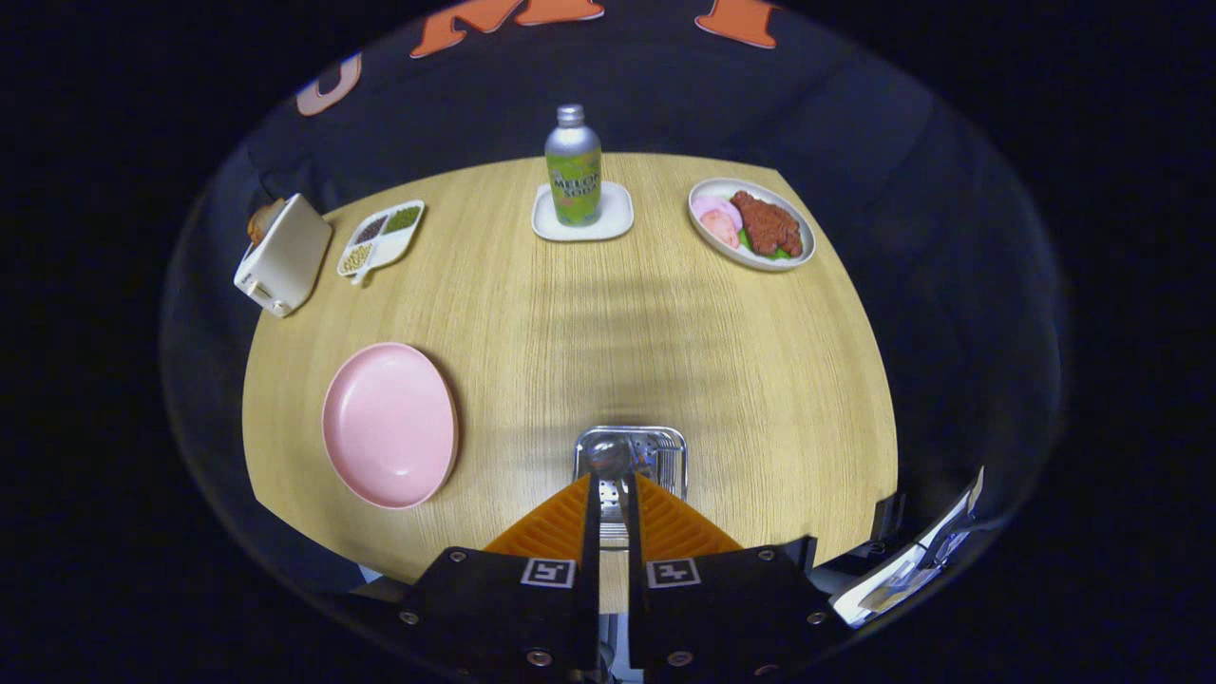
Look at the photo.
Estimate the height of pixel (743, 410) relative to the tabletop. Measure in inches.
approx. 0.0 inches
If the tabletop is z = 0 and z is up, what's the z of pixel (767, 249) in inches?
approx. 1.0 inches
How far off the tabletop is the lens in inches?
approx. 11.9 inches
